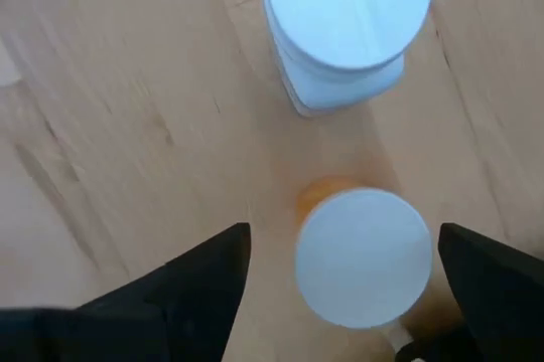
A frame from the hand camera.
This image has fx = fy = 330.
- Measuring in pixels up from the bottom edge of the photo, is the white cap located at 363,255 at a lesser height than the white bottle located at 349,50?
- Yes
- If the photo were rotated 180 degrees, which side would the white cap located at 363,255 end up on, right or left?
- Left
